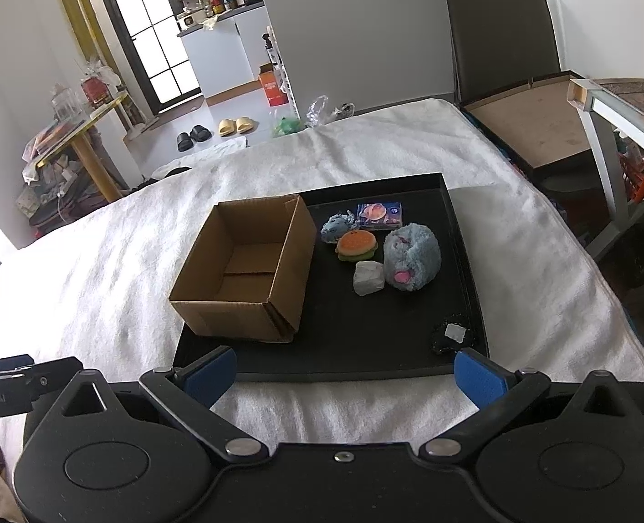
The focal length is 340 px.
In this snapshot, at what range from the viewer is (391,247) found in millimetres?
406

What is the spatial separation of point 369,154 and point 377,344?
0.421 metres

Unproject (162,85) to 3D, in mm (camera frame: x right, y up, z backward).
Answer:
(-1554, 1683, -2682)

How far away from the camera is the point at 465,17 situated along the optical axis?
0.636 m

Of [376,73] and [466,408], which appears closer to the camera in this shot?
[466,408]

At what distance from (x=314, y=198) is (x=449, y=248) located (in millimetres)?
243

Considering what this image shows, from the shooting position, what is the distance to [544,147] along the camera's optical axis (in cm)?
55.1

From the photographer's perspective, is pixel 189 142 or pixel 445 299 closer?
pixel 445 299

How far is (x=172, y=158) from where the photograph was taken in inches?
78.61

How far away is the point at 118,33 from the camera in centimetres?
214.3

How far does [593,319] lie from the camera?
31.0cm

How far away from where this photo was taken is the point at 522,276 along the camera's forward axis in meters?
0.381

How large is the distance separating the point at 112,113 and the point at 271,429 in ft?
10.118

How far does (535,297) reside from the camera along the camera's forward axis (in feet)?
1.178

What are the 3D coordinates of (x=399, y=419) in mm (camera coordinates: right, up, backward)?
(80, -167, -324)

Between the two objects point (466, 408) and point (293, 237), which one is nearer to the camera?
point (466, 408)

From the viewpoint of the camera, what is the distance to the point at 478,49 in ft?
2.235

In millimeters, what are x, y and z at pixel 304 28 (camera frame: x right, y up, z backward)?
(-98, 1065, -1285)

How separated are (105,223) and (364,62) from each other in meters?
1.330

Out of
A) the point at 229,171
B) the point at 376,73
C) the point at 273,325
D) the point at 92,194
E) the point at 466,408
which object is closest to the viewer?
the point at 466,408

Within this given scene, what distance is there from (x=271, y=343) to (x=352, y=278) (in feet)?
0.456

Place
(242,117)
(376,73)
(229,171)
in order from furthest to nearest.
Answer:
(242,117) > (376,73) > (229,171)

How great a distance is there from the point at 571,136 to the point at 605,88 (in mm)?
295
